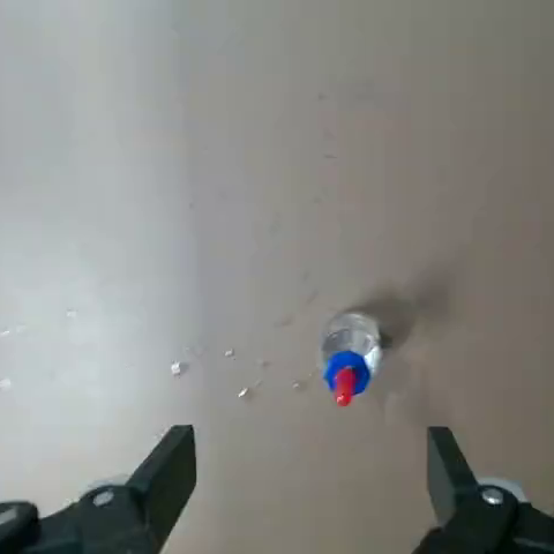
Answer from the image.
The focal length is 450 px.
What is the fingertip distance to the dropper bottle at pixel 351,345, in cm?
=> approximately 20.9 centimetres
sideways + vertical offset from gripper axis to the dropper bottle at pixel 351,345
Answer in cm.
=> right by 1.8 centimetres; down by 2.4 centimetres
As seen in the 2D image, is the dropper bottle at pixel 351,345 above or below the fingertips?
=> above
